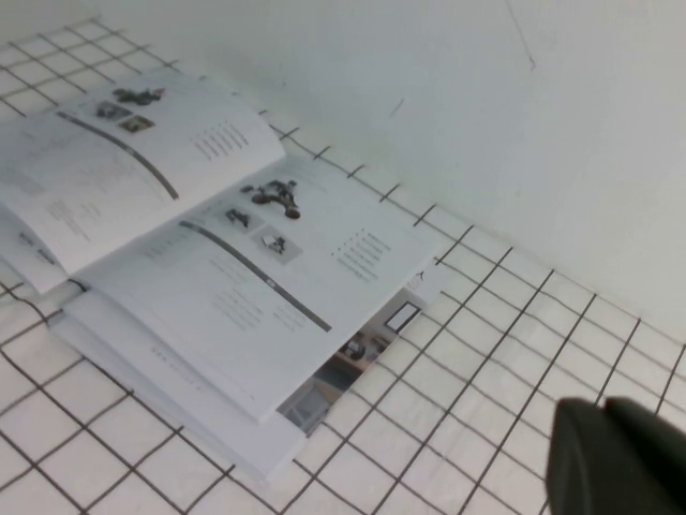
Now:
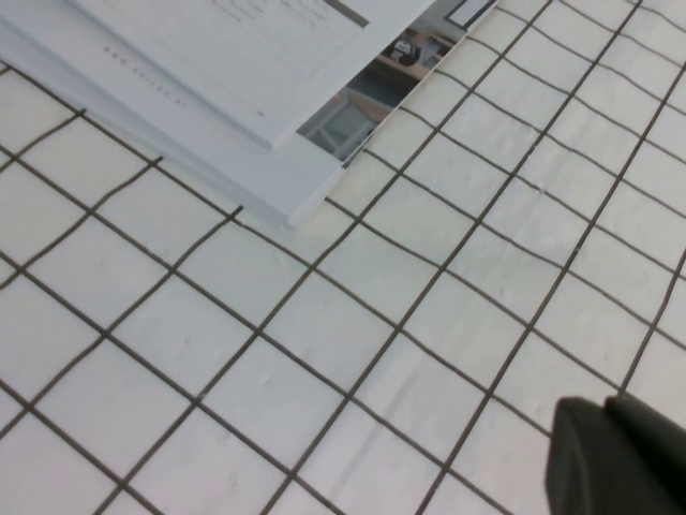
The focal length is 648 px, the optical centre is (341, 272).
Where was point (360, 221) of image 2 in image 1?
[315, 478]
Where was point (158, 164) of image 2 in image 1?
[180, 432]
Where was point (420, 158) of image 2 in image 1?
[360, 429]
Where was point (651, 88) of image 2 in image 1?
[527, 378]
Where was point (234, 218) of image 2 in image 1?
[228, 474]
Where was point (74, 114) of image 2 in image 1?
[126, 393]
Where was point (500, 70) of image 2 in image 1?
[420, 362]
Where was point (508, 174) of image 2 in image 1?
[421, 443]
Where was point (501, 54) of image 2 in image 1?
[421, 350]
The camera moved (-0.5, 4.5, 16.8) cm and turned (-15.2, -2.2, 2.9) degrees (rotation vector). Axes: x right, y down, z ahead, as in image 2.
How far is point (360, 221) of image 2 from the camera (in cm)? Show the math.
Same point in image 1: (315, 478)
Lens distortion: small
Corrected for the turn = (315, 478) rotated by (15.2, 2.2, -2.9) degrees = (346, 300)
Parallax in y = 300 - 221 = 79 px
Pixels from centre = 300 - 272 = 28 px
Depth = (focal length * move down - pixels from centre * move ahead) / parallax = (648 * 4.5 - 28 * 16.8) / 79 = (2916 - 470.4) / 79 = 2445.6 / 79 = 31.0 cm
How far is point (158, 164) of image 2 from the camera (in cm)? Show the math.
Same point in image 1: (180, 432)
Lens distortion: small
Corrected for the turn = (180, 432) rotated by (15.2, 2.2, -2.9) degrees = (214, 263)
Parallax in y = 263 - 164 = 99 px
Pixels from centre = 263 - 272 = -9 px
Depth = (focal length * move down - pixels from centre * move ahead) / parallax = (648 * 4.5 - (-9) * 16.8) / 99 = (2916 - (-151.2)) / 99 = 3067.2 / 99 = 31.0 cm
